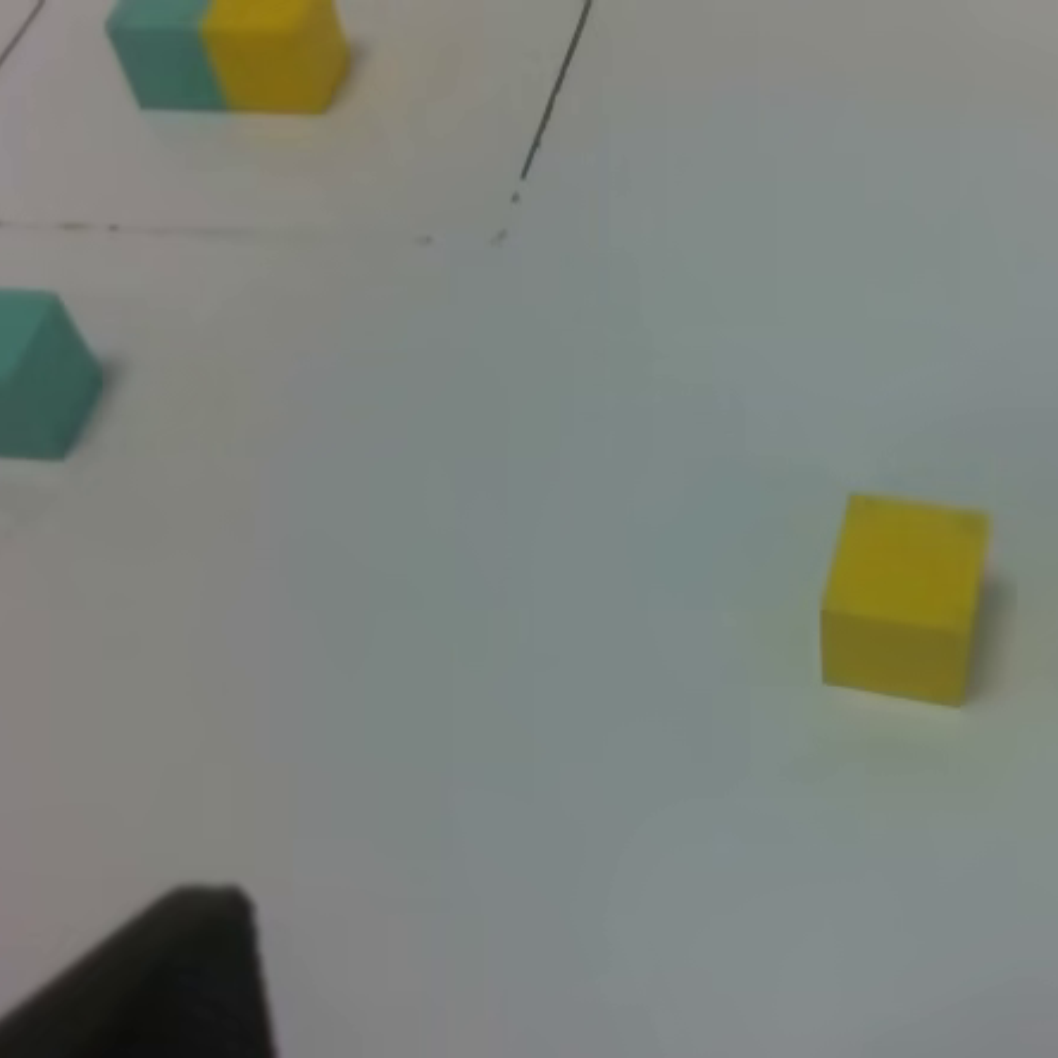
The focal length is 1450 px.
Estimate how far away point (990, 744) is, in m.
0.40
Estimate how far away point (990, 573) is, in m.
0.44
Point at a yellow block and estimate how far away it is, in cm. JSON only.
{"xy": [904, 599], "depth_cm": 38.8}
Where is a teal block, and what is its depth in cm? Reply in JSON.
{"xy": [20, 372], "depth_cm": 46.3}
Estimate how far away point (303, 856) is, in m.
0.39
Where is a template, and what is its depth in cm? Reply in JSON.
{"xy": [227, 53], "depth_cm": 57.9}
